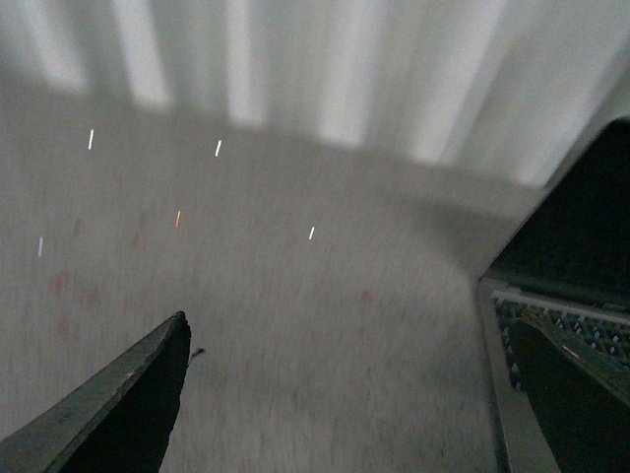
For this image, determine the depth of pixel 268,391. around 309 mm
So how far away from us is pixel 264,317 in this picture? around 361 mm
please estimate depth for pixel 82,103 around 611 mm
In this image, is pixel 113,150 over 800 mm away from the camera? no
